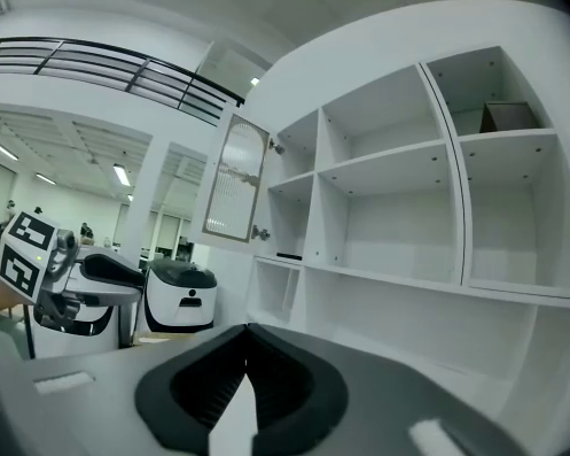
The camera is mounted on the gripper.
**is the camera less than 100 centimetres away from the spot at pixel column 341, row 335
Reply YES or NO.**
YES

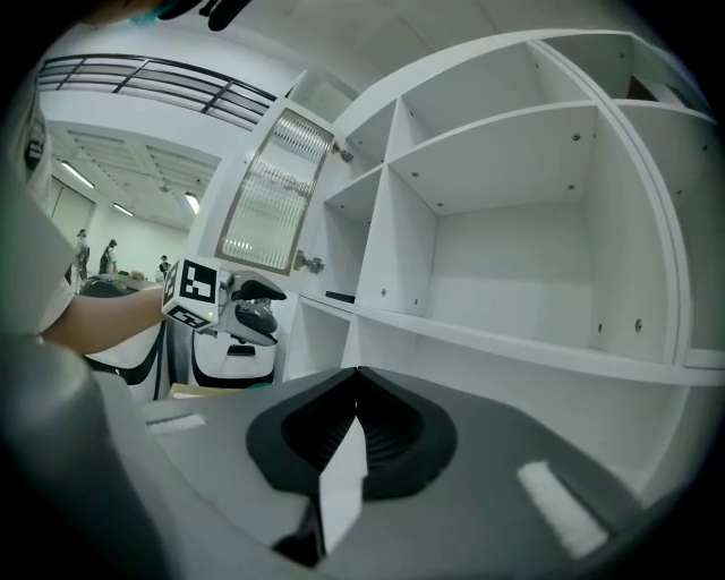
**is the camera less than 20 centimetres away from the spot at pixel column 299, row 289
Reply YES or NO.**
NO

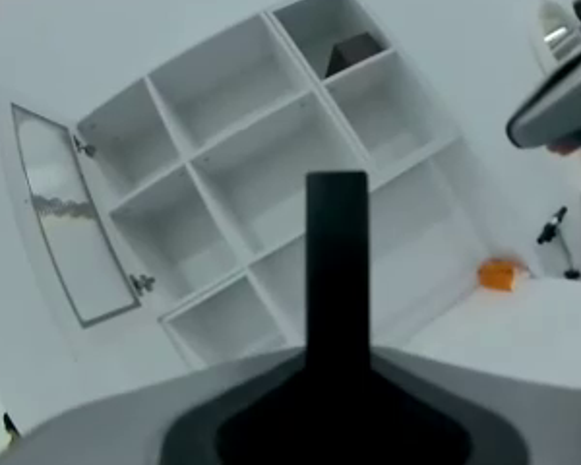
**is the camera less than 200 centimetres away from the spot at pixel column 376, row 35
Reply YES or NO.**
YES

